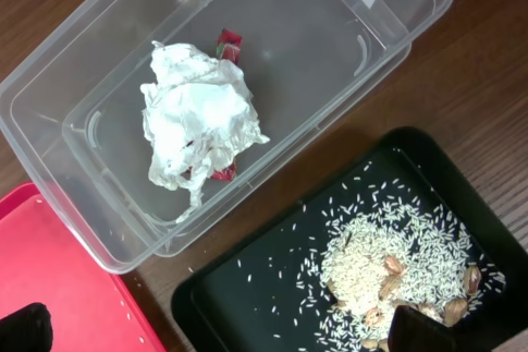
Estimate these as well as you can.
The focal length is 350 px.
**Question:** On the wrist camera, does the arm need to shift up or down to be pointed dead at the black tray at <229, 324>?
Options: up | down
**Answer:** down

**Question:** whats the distance to the red tray at <13, 262> from the gripper fingers
Options: 966 mm | 372 mm | 599 mm | 231 mm
**Answer:** 372 mm

**Question:** How far ahead of the fingertips, along the gripper's axis, is the white tissue at <199, 112>?
Options: 123 mm | 920 mm | 470 mm | 241 mm
**Answer:** 241 mm

**Question:** left or right to line up w/ the white tissue at <199, 112>?
Options: right | left
**Answer:** left

**Question:** What advance is still needed to bring the fingertips level with the black tray at <229, 324>?
Options: 337 mm | 593 mm | 192 mm | 109 mm
**Answer:** 192 mm

**Question:** What's the horizontal offset of the black tray at <229, 324> from the tool tip in this view?
**Answer:** Right 8 mm.

